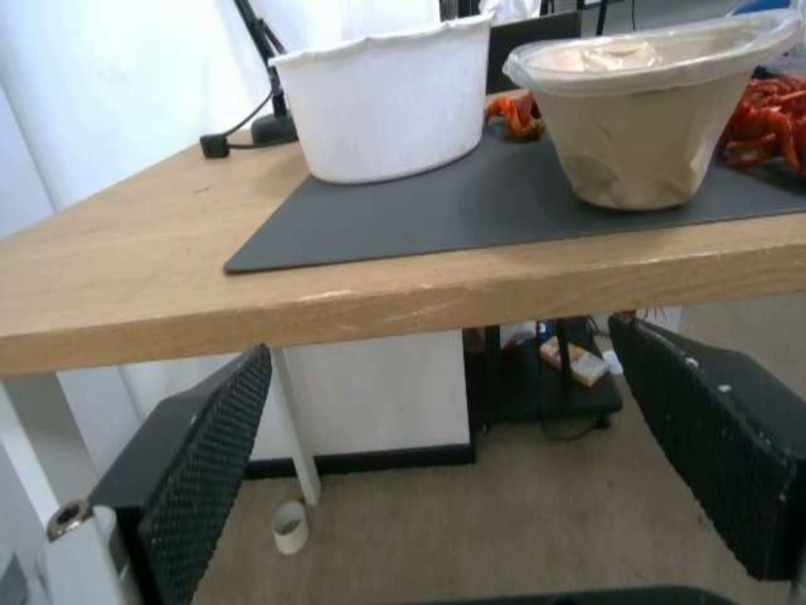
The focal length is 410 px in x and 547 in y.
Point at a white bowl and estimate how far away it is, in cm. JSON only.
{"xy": [387, 106], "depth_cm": 33.2}
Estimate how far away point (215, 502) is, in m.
0.090
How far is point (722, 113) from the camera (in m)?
0.196
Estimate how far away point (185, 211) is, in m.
0.406
